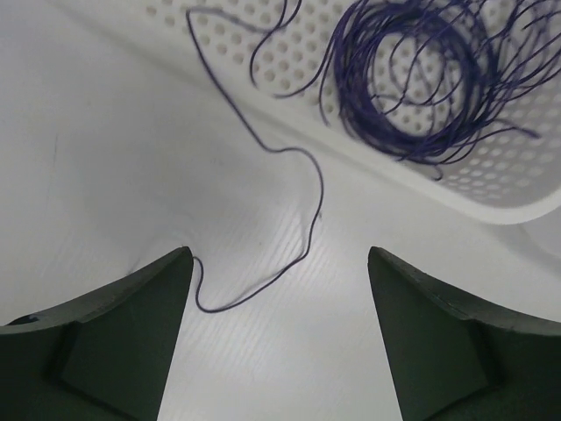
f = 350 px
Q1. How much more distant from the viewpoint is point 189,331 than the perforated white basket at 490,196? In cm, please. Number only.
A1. 4.4

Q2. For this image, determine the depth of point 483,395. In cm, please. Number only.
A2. 6.5

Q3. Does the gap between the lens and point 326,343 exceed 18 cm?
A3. yes

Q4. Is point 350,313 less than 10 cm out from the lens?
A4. no

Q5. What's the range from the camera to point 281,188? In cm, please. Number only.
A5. 25.7

